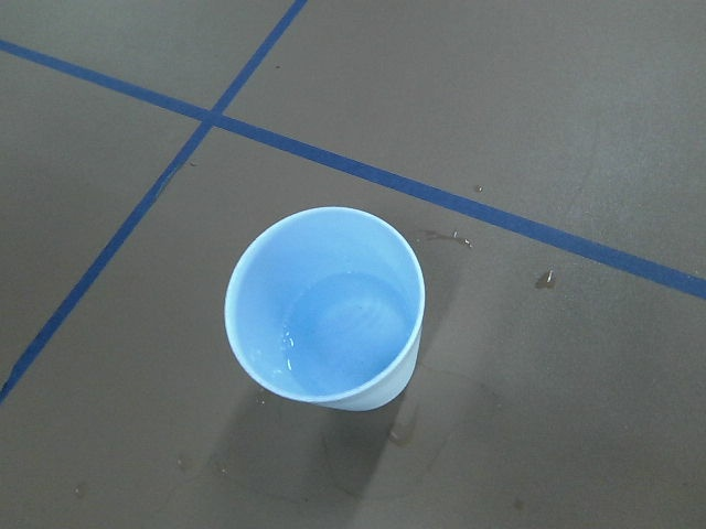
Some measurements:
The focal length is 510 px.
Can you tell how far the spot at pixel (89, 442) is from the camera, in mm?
About 269 mm from the camera.
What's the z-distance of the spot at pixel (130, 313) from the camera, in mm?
The camera is 300 mm from the spot at pixel (130, 313).
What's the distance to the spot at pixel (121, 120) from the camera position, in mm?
Depth: 374 mm.
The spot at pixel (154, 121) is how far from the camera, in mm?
The depth is 366 mm.
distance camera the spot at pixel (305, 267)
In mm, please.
It's roughly 233 mm from the lens.
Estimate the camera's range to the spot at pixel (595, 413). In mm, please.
229 mm from the camera.
